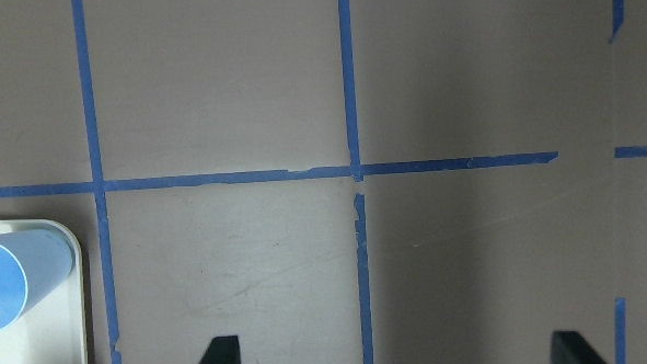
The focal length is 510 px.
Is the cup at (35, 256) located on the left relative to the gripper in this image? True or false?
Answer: True.
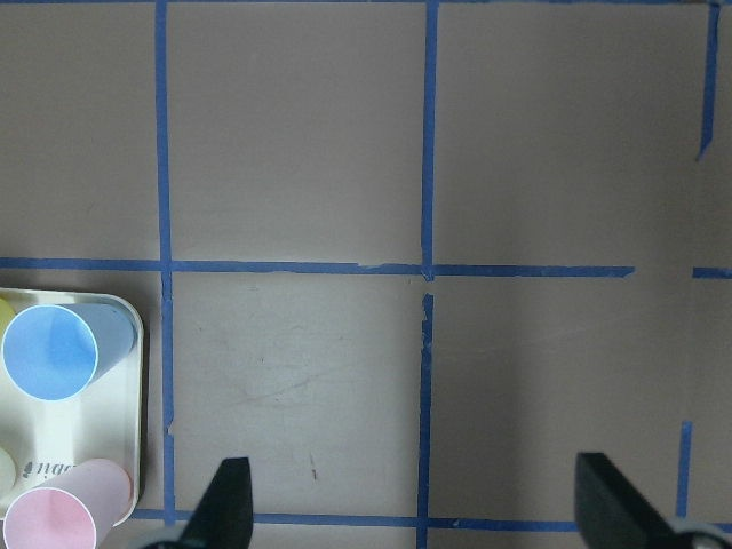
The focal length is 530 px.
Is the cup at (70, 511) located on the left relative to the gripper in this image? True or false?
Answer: True.
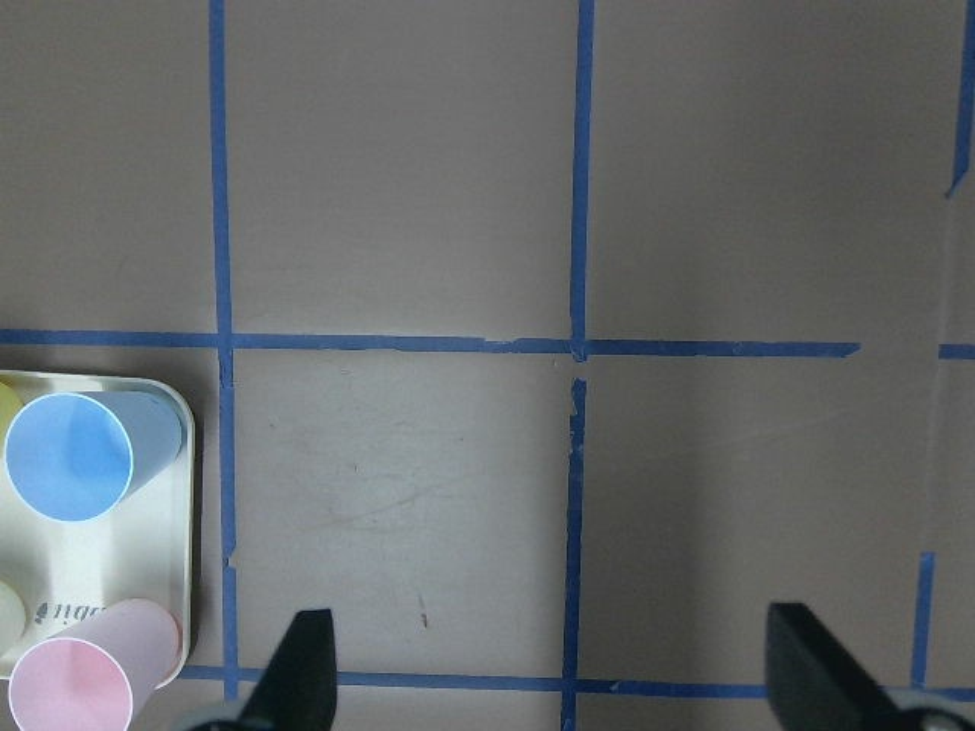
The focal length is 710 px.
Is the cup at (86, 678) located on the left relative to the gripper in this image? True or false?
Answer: True.
